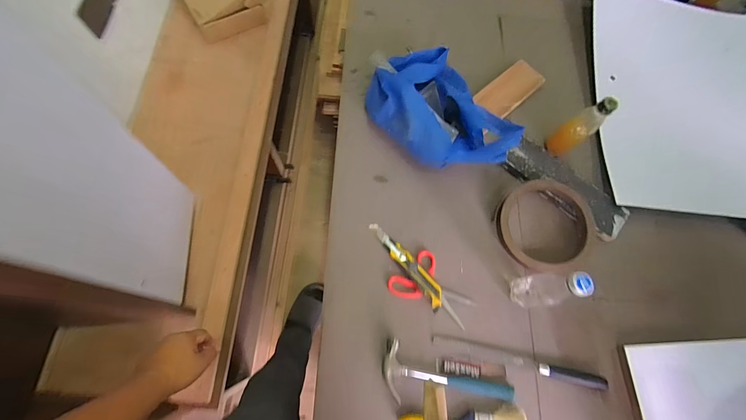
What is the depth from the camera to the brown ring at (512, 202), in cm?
72.0
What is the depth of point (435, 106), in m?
0.675
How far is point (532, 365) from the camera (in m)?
0.618
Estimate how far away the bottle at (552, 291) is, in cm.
59.7
